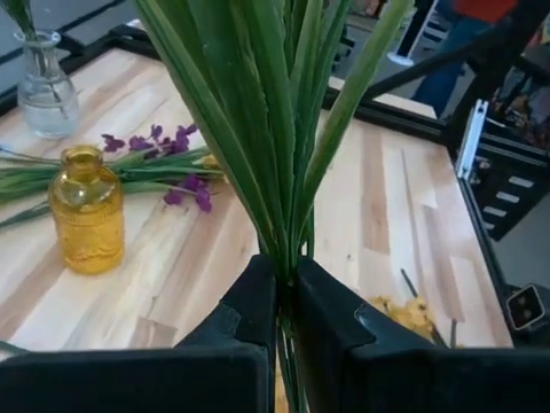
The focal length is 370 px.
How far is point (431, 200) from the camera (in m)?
0.587
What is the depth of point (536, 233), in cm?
218.8
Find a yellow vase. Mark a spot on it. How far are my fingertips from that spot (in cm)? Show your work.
Where the fingertips would meet: pixel (283, 275), depth ≈ 11.0 cm
Yellow vase: pixel (86, 193), depth ≈ 31.9 cm
Forward = object depth - fingertip depth = 31.9 - 11.0 = 20.9 cm
Right of the fingertips ≈ -15.0 cm
Down from the fingertips ≈ -3.4 cm
Distance = √(forward² + right² + down²) = √(20.9² + (-15.0)² + (-3.4)²) = 25.9 cm
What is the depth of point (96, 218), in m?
0.328
